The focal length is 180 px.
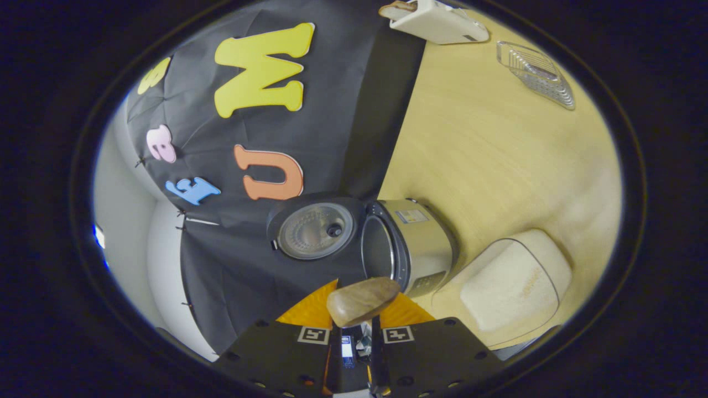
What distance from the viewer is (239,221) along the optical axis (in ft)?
3.06

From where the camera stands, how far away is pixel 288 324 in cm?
7.0

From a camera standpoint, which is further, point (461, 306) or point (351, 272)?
point (351, 272)

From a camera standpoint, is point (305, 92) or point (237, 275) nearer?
point (305, 92)

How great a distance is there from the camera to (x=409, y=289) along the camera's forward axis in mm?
316

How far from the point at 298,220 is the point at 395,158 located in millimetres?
408

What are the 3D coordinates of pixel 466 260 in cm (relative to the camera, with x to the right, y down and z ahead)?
(25.9, 11.7, 34.4)

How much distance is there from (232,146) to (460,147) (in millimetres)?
736

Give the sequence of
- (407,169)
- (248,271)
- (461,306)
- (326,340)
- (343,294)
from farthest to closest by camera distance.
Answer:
(248,271), (407,169), (461,306), (343,294), (326,340)

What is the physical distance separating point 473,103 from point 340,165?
0.53 meters

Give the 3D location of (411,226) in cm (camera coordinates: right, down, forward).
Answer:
(11.7, 2.4, 34.6)

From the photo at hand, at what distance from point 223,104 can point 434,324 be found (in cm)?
70.6

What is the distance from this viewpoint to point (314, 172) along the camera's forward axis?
69.6 cm

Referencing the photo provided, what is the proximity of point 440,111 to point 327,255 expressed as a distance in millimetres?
564

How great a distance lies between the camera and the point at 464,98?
0.27 m

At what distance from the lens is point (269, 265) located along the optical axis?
1002 mm

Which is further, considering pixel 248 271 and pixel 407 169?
pixel 248 271

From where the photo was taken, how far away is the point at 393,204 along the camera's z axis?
0.40 metres

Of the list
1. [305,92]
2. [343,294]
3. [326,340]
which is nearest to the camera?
[326,340]

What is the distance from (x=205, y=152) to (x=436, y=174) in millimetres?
840

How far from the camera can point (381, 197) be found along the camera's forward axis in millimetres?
726

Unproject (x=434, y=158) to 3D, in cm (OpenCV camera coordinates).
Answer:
(21.6, -16.8, 42.2)

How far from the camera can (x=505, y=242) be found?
0.760ft
